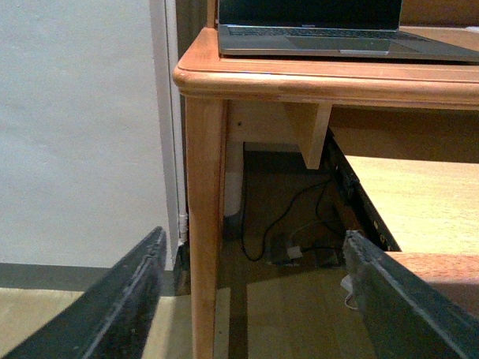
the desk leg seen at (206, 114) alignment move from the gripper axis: 1.1 in left, 1.4 in down
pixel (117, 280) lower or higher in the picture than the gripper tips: lower
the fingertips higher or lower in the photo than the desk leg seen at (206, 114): lower
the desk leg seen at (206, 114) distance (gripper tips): 9.0 in
